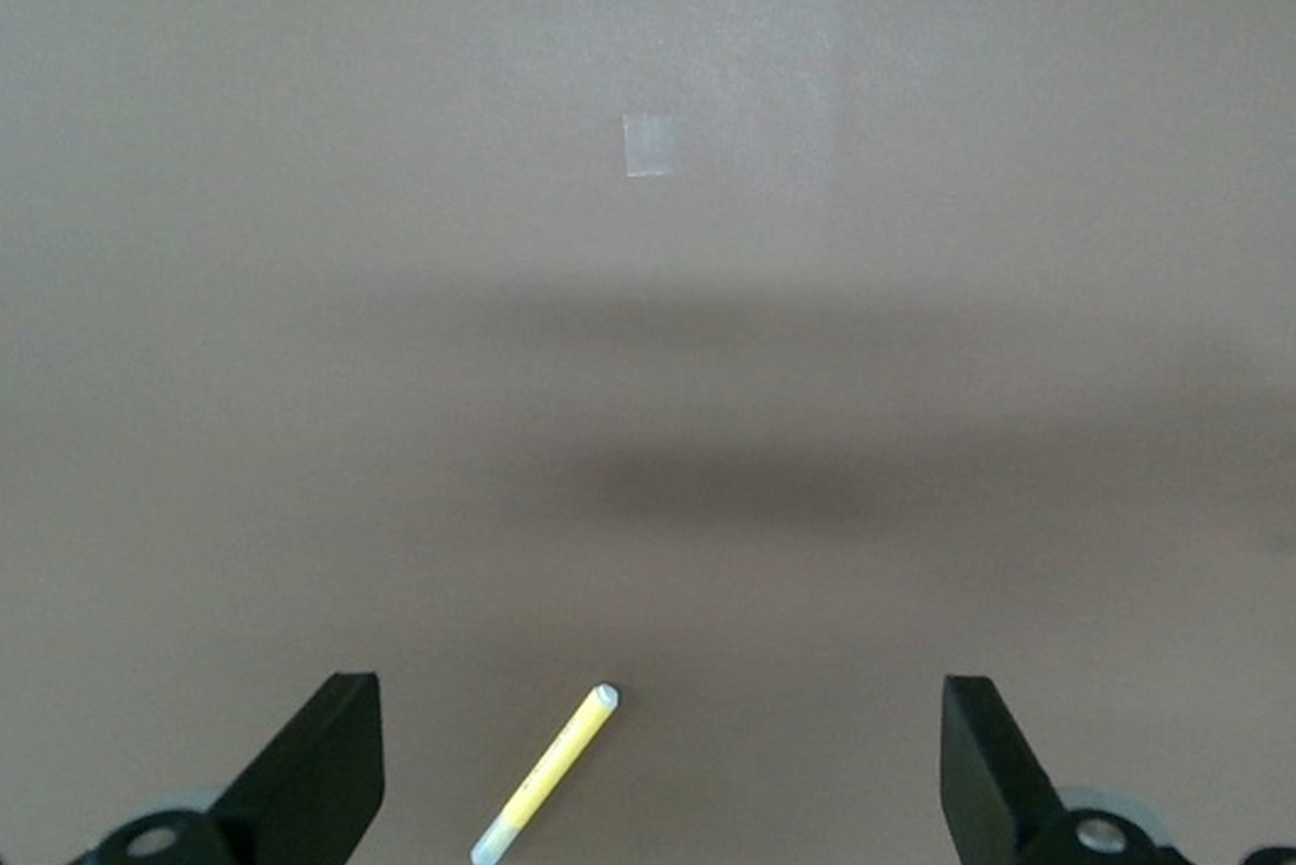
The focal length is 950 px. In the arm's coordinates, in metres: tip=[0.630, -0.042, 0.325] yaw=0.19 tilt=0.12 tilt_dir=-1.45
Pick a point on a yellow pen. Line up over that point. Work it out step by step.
Yellow pen: at (542, 778)
Where the gripper would land: (707, 325)
Offset right in the picture ≈ -0.097 m
Offset up in the picture ≈ -0.252 m
Picture right, in the arm's axes = (cos(yaw), sin(yaw)) = (cos(0.19), sin(0.19)) = (0.982, 0.189)
Picture up, in the arm's axes = (-sin(yaw), cos(yaw)) = (-0.189, 0.982)
Move = offset right · picture right + offset up · picture up = -0.097 · (0.982, 0.189) + (-0.252) · (-0.189, 0.982) = (-0.048, -0.266) m
Goal = tip + move = (0.630, -0.042) + (-0.048, -0.266) = (0.582, -0.308) m
Length of the move = √((-0.048)² + (-0.266)²) = 0.270 m
Lined up before moving (within 0.02 m)? 0.270 ≥ 0.02, so no
